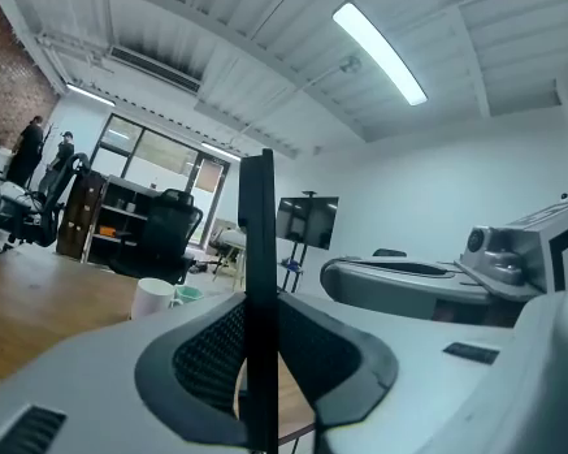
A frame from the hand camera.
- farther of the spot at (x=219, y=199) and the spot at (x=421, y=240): The spot at (x=219, y=199)
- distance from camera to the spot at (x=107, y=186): 4.6 ft
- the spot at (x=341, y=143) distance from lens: 10.4 ft
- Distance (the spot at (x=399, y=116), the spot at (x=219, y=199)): 14.0 ft
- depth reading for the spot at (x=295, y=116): 9.0 ft
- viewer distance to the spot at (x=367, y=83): 5.8 ft
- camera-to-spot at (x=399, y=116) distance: 7.1 ft
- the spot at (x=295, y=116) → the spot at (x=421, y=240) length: 8.0 ft
